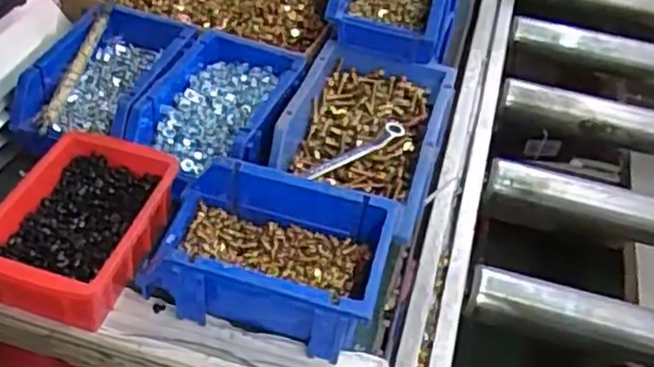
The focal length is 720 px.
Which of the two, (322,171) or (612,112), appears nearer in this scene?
(322,171)

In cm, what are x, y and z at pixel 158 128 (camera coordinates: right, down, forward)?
(-14.0, -4.6, 59.4)

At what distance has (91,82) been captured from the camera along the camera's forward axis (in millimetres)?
645

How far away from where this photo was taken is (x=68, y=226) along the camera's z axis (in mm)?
523

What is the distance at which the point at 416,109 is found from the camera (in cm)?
62.1

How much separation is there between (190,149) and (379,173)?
0.156m

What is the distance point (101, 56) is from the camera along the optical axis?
2.188 ft

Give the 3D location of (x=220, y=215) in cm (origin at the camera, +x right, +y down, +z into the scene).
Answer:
(-8.0, 2.4, 53.8)

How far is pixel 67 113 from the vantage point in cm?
60.9

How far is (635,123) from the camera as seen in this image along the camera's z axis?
2.624ft

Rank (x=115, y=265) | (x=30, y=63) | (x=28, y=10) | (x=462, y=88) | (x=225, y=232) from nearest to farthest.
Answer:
(x=115, y=265) → (x=225, y=232) → (x=30, y=63) → (x=28, y=10) → (x=462, y=88)

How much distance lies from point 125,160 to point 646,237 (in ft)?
1.642

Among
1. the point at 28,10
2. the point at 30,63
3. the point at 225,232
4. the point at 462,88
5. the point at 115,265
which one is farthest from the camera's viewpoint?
the point at 462,88

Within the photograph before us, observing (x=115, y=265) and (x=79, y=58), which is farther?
(x=79, y=58)

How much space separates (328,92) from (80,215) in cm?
24.3

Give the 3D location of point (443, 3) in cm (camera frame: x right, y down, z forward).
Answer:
(10.0, -15.4, 61.7)

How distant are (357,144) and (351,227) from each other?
95 millimetres

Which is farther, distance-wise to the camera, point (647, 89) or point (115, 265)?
point (647, 89)

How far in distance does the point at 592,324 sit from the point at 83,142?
445mm

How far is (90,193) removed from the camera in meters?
0.549

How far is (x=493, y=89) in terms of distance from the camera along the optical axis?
2.734 ft

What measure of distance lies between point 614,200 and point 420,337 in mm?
277

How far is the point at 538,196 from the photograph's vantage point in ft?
2.354
